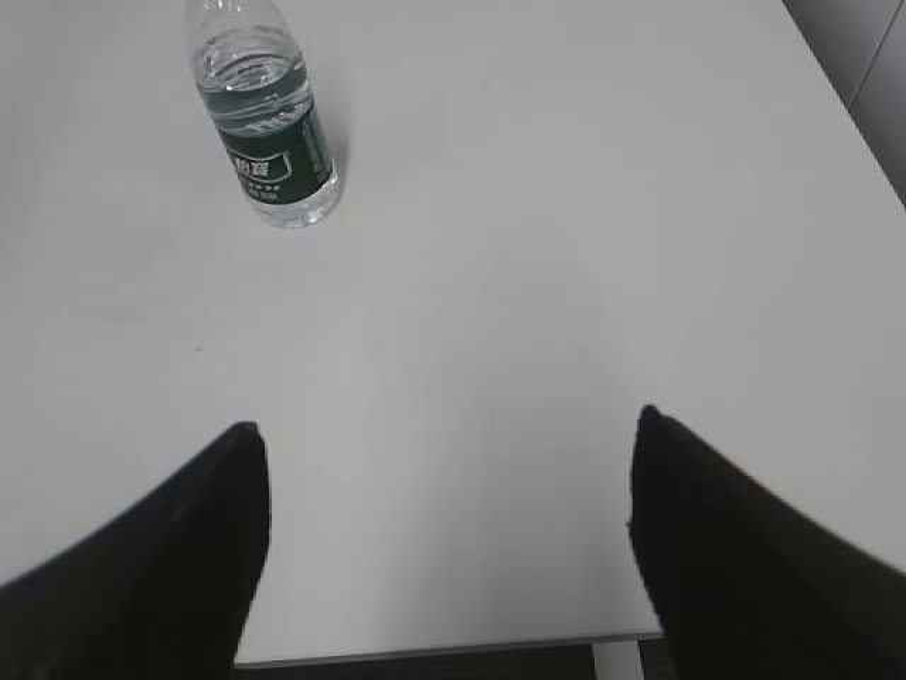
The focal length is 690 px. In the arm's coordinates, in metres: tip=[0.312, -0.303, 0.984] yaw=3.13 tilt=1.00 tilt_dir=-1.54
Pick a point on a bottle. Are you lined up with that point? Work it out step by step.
Bottle: pixel (266, 119)
Spot straight below the gripper: (471, 639)
Offset right in the image ≈ -0.101 m
Offset up in the image ≈ 0.247 m
Image right, in the arm's axes = (cos(yaw), sin(yaw)) = (cos(3.13), sin(3.13)) = (-1.000, 0.012)
Image up, in the arm's axes = (-sin(yaw), cos(yaw)) = (-0.012, -1.000)
Move = offset right × image right + offset up × image up = -0.101 × (-1.000, 0.012) + 0.247 × (-0.012, -1.000) = (0.098, -0.248) m
Goal = tip + move = (0.312, -0.303) + (0.098, -0.248) = (0.410, -0.551) m
Length of the move = √(0.098² + (-0.248)²) = 0.267 m
Lined up (within 0.02 m)? 0.267 ≥ 0.02, so no
